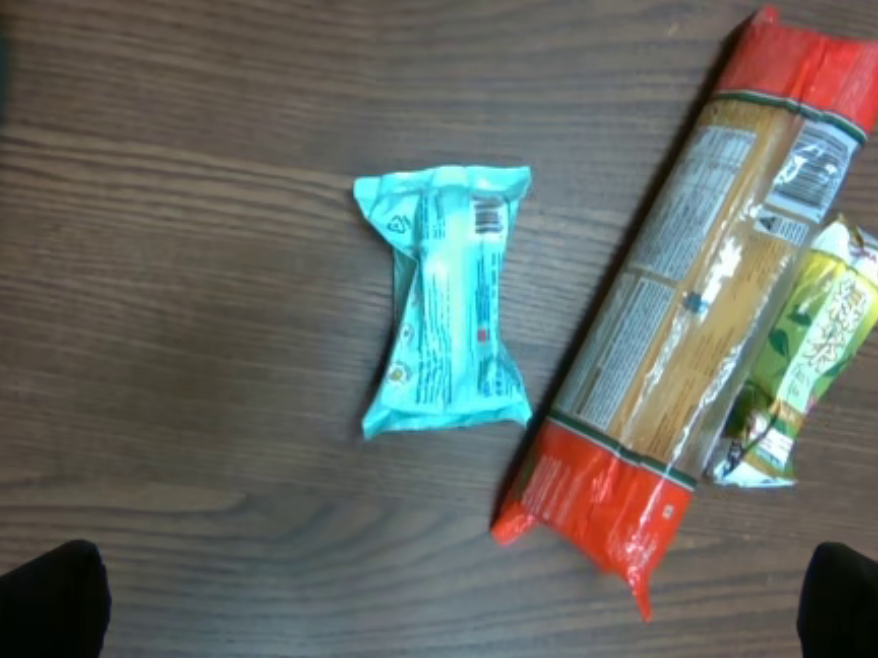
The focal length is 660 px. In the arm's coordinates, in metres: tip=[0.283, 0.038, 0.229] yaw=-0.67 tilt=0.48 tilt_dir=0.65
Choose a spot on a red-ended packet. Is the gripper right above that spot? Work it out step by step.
Red-ended packet: pixel (629, 433)
Where the gripper would land: (381, 421)
Gap right in the image: about 0.111 m
Gap up in the image: about -0.003 m
Image right, in the arm's axes = (cos(yaw), sin(yaw)) = (cos(-0.67), sin(-0.67)) = (0.784, -0.621)
Image up, in the arm's axes = (-sin(yaw), cos(yaw)) = (0.621, 0.784)
Move = gap right * image right + gap up * image up = 0.111 * (0.784, -0.621) + (-0.003) * (0.621, 0.784) = (0.085, -0.071) m
Goal = tip + move = (0.283, 0.038) + (0.085, -0.071) = (0.368, -0.033) m
Distance to move = sqrt(0.085^2 + (-0.071)^2) = 0.111 m
Lined up (within 0.02 m)? 0.111 >= 0.02, so no
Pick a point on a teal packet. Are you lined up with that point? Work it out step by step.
Teal packet: pixel (444, 210)
Where the gripper would land: (381, 421)
Gap right in the image: about 0.027 m
Gap up in the image: about 0.098 m
Image right, in the arm's axes = (cos(yaw), sin(yaw)) = (cos(-0.67), sin(-0.67)) = (0.784, -0.621)
Image up, in the arm's axes = (-sin(yaw), cos(yaw)) = (0.621, 0.784)
Move = gap right * image right + gap up * image up = 0.027 * (0.784, -0.621) + 0.098 * (0.621, 0.784) = (0.082, 0.060) m
Goal = tip + move = (0.283, 0.038) + (0.082, 0.060) = (0.365, 0.098) m
Distance to move = sqrt(0.082^2 + 0.060^2) = 0.102 m
Lined up (within 0.02 m)? 0.102 >= 0.02, so no
